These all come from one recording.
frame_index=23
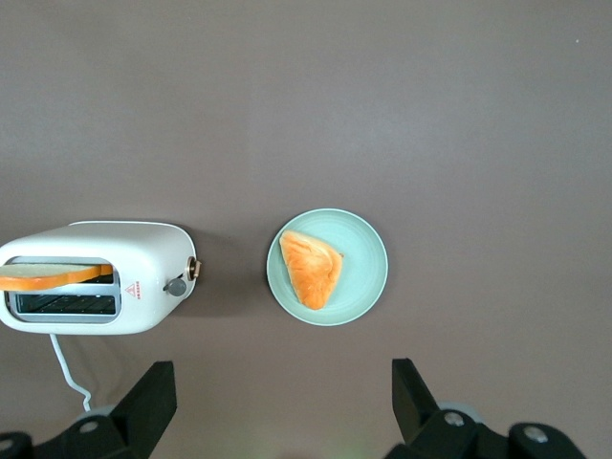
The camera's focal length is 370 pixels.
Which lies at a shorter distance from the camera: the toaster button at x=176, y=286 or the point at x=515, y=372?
the toaster button at x=176, y=286
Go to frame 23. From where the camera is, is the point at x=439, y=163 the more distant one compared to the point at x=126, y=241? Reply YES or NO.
YES
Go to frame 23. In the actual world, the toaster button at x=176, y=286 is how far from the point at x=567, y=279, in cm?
64.4 cm
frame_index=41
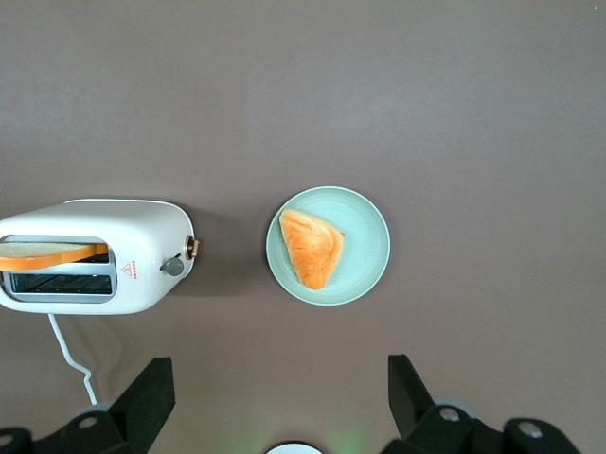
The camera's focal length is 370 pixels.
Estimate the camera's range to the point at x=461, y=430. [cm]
8.8 cm
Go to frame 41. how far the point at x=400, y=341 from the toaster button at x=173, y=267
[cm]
40.7 cm
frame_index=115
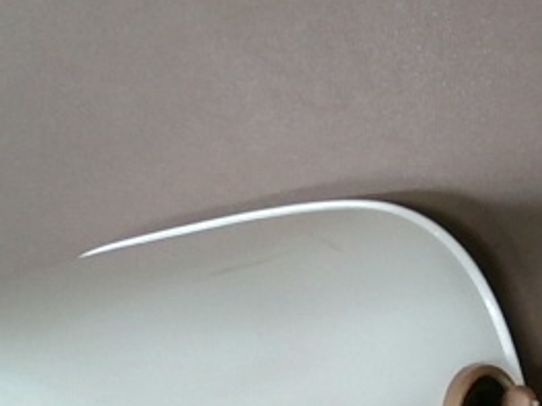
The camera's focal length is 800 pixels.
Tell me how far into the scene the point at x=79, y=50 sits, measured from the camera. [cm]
35.0 cm
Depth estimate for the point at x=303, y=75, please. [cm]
27.3 cm
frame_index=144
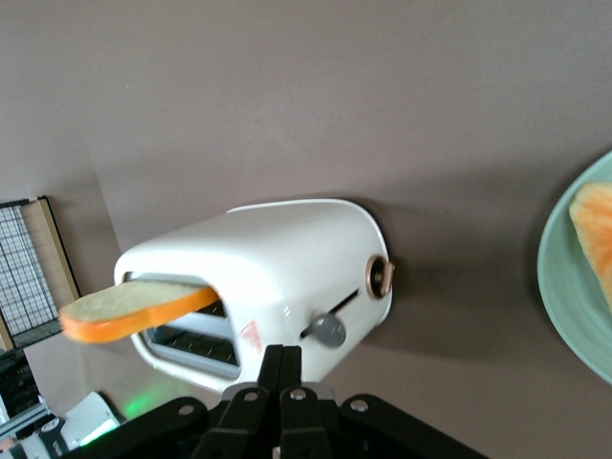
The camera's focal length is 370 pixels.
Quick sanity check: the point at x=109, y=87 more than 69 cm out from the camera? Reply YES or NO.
NO
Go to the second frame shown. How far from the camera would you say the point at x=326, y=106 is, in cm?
56.6 cm
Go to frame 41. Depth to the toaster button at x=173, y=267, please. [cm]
47.5 cm
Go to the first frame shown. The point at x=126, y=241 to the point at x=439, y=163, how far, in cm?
48.9 cm
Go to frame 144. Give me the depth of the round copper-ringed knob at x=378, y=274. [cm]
31.5 cm
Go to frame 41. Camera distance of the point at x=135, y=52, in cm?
55.1 cm
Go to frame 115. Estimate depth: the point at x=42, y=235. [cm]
39.8 cm
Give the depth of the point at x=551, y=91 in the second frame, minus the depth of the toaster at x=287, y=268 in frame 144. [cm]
31.6 cm
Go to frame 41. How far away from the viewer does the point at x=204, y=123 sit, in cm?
57.2 cm
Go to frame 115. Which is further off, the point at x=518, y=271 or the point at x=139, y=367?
the point at x=518, y=271
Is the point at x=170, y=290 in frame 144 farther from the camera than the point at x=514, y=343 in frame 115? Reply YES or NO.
YES
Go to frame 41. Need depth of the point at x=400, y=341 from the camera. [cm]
64.4 cm
